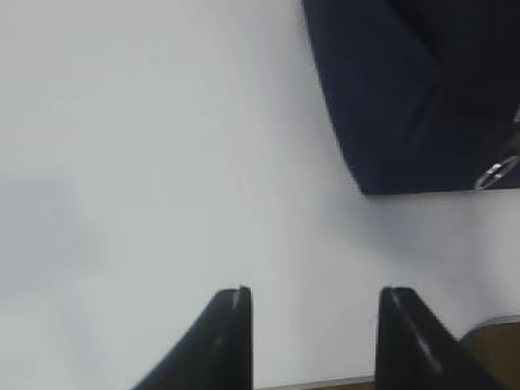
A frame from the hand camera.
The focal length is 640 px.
the lunch bag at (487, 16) distance along gripper axis - 20 cm
L/R offset from the jaws to the lunch bag - 8 cm to the right
wrist cam up-down from the gripper axis to the lunch bag - 3 cm up
